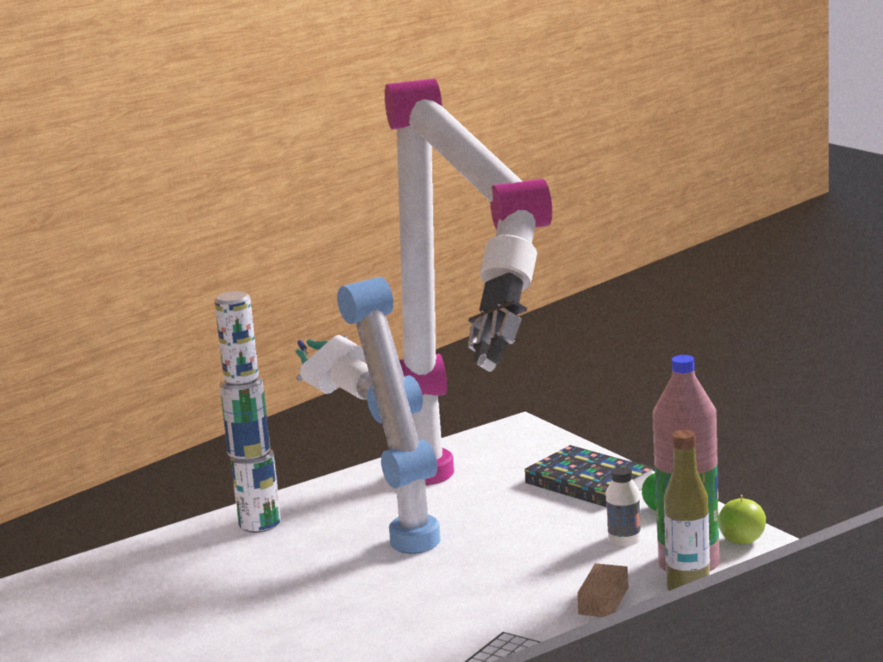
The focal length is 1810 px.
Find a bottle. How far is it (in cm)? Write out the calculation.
Location: (623, 508)
Edge pixels: (621, 466), (624, 545)
Size in the image = √((624 − 621)² + (545 − 466)²) = 79 px
Real size ≈ 11.9 cm
Distance from the camera = focal length × real size ÷ size in the image = 1810 × 11.9 ÷ 79 = 272.6 cm
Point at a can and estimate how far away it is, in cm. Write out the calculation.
Location: (245, 420)
Edge pixels: (223, 420), (266, 416)
Size in the image = √((266 − 223)² + (420 − 416)²) = 43 px
Real size ≈ 6.5 cm
Distance from the camera = focal length × real size ÷ size in the image = 1810 × 6.5 ÷ 43 = 273.6 cm
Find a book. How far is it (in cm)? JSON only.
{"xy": [581, 473], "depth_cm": 286.6}
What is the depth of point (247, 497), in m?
2.78
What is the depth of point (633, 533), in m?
2.67
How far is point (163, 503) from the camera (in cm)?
514.4
